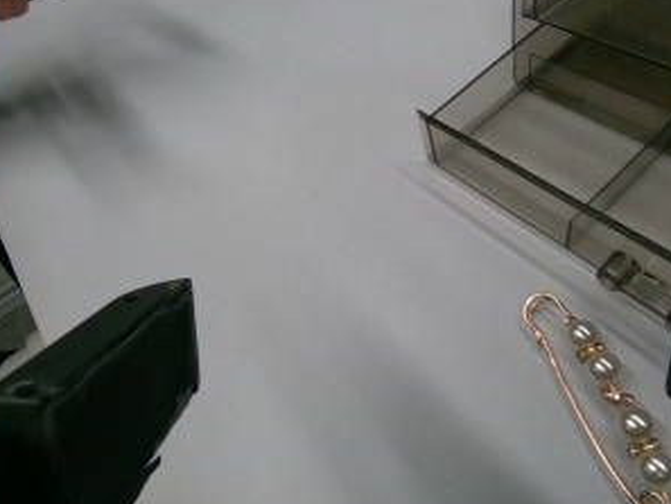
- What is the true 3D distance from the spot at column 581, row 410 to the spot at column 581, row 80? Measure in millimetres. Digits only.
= 145
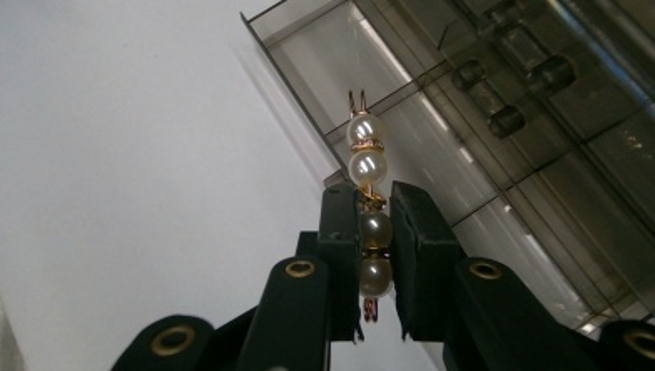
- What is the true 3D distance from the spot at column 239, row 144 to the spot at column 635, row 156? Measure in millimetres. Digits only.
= 173
